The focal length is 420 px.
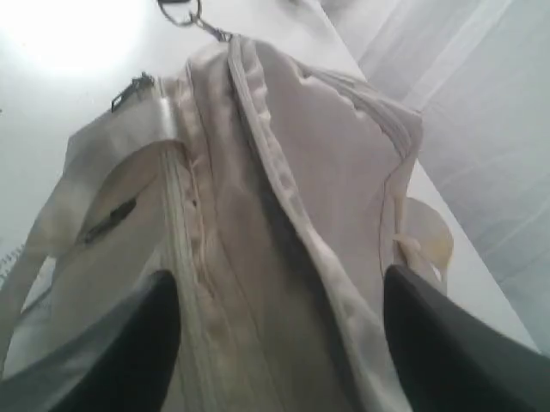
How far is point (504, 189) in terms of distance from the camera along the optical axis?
0.757 m

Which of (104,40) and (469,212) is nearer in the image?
(104,40)

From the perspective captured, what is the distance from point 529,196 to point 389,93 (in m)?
0.378

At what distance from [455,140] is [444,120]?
4.7 cm

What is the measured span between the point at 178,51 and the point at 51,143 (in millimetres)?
292

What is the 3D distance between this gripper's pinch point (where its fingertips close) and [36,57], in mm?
470

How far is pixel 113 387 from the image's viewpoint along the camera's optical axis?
84mm

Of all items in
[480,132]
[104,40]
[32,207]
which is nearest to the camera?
[32,207]

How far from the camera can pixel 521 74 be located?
0.725 meters

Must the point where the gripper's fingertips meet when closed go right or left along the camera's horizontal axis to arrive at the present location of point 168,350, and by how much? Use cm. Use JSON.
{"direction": "left", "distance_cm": 3.1}

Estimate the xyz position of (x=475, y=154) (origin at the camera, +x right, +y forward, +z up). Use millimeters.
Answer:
(377, 797, 60)

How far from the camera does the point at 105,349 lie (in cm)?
8.1

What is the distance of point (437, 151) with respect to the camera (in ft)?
2.831

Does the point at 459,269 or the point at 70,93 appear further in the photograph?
the point at 459,269

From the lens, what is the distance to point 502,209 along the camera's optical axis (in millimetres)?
759

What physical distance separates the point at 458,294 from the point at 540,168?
27.1 centimetres

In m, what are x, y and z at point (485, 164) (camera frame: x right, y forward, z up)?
(0.388, 0.782, 0.042)

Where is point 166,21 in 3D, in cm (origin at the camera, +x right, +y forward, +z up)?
(-17.1, 67.5, 26.2)

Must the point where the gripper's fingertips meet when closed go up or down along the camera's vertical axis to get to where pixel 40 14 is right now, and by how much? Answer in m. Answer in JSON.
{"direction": "up", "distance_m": 0.244}

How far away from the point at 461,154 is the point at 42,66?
712mm

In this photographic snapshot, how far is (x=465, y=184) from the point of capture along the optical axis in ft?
2.676

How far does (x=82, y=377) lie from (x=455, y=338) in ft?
0.224

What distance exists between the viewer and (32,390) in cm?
6.6

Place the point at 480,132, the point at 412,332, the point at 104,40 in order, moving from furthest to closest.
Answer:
the point at 480,132 → the point at 104,40 → the point at 412,332

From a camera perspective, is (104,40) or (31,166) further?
(104,40)

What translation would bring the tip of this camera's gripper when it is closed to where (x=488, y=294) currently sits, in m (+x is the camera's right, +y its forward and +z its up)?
(0.333, 0.547, -0.135)

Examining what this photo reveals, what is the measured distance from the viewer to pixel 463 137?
32.13 inches
